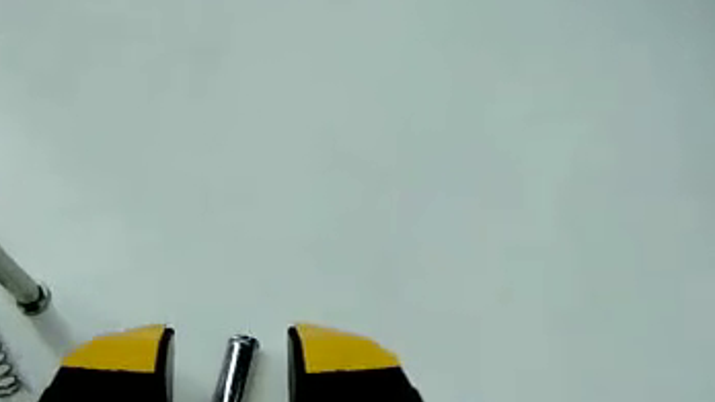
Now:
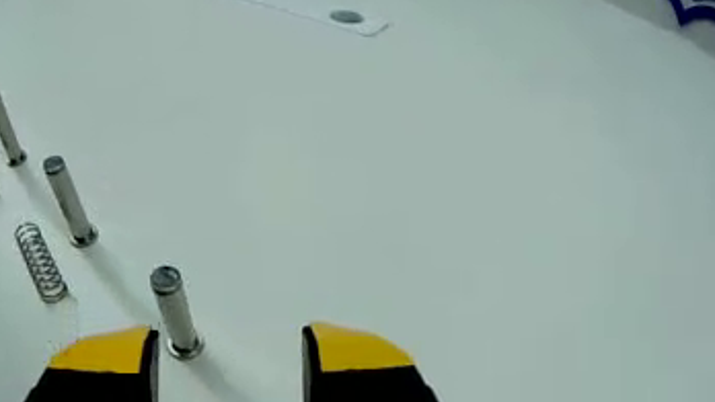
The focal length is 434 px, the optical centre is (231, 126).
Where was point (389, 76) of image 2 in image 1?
[402, 33]
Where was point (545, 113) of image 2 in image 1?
[585, 72]
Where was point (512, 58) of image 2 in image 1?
[536, 2]
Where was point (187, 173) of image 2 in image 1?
[160, 193]
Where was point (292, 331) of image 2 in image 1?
out of view
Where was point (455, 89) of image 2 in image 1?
[481, 45]
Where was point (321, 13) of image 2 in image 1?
out of view
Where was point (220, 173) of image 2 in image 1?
[203, 190]
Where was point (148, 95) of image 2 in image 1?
[108, 83]
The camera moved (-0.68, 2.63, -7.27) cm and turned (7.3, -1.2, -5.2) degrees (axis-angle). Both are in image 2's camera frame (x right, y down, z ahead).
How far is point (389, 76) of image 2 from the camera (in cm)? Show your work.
In image 1: (402, 33)
Lens distortion: too large to triangulate
Depth by eye ~ 37.0 cm
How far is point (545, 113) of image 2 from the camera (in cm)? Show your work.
In image 1: (585, 72)
Lens distortion: too large to triangulate
Depth by eye ~ 31.4 cm
